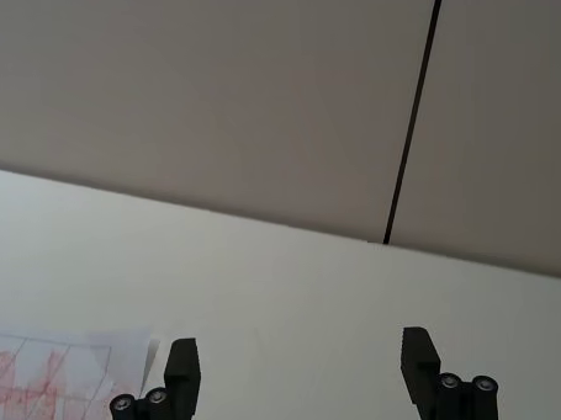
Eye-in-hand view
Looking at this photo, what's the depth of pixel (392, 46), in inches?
13.0
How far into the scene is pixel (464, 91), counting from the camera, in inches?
13.4
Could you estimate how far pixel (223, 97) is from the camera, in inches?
15.0
